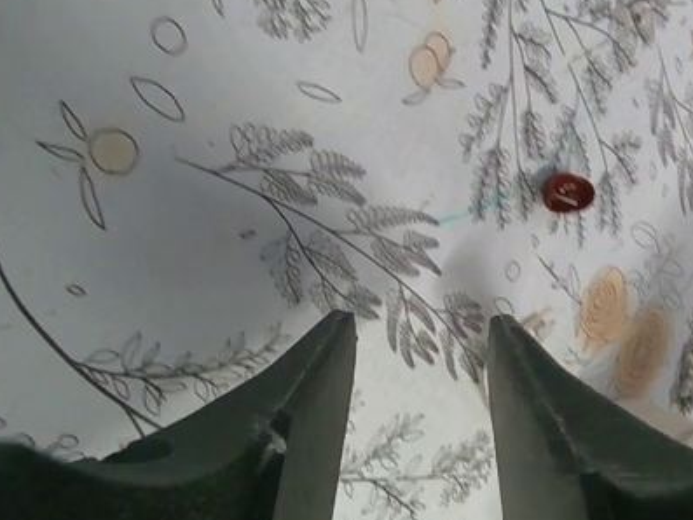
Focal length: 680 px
- shallower of the spot at pixel <11, 454> and the spot at pixel <60, 402>: The spot at pixel <11, 454>
- shallower of the spot at pixel <657, 217> and the spot at pixel <103, 130>: The spot at pixel <103, 130>
- shallower of the spot at pixel <234, 61> and the spot at pixel <604, 175>: The spot at pixel <234, 61>
- the spot at pixel <313, 487> camera depth: 11.1 centimetres
